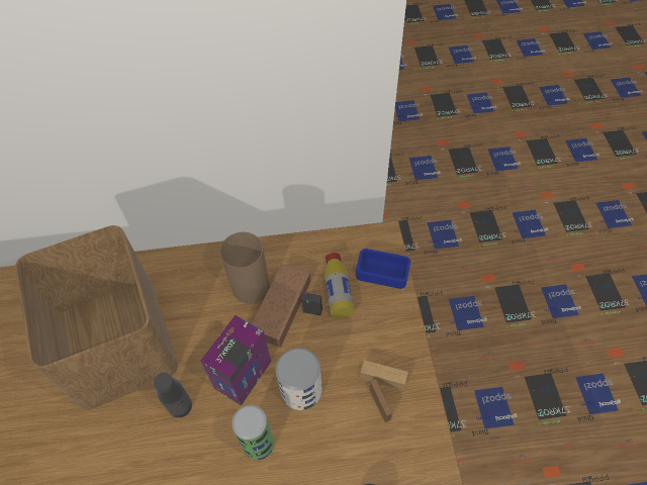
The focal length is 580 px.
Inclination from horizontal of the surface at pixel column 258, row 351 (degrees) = 90 degrees
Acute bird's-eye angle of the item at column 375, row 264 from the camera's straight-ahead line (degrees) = 74 degrees
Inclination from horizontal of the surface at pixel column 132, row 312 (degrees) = 0 degrees
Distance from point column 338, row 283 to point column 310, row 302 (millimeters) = 67 mm
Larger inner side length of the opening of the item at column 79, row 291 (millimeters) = 215 mm
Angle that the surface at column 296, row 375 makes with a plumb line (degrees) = 90 degrees
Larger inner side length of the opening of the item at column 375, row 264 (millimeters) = 92 mm
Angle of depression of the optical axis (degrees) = 56 degrees
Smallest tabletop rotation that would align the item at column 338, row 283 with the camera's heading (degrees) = 6 degrees
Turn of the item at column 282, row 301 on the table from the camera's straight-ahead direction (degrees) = 23 degrees
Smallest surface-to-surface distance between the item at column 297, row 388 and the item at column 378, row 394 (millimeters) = 85 mm
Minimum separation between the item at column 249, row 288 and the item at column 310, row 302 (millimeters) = 80 mm
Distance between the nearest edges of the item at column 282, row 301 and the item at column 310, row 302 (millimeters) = 9 mm
